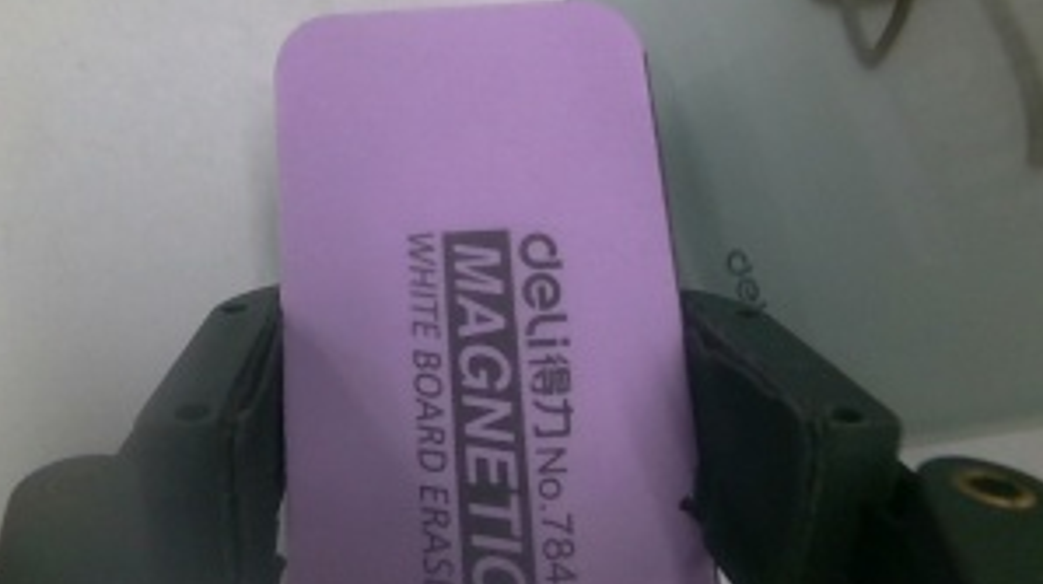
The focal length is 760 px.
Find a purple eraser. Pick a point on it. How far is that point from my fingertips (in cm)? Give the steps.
Where the fingertips would meet: pixel (471, 341), depth ≈ 11.2 cm
Purple eraser: pixel (502, 582), depth ≈ 7.8 cm
Ahead = object depth - fingertip depth = 7.8 - 11.2 = -3.4 cm
Right of the fingertips ≈ 0.1 cm
Down from the fingertips ≈ 2.3 cm
Distance = √(ahead² + right² + down²) = √((-3.4)² + 0.1² + 2.3²) = 4.1 cm
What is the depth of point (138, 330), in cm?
12.8
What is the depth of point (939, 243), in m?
0.09
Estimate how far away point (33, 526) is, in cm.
6.0
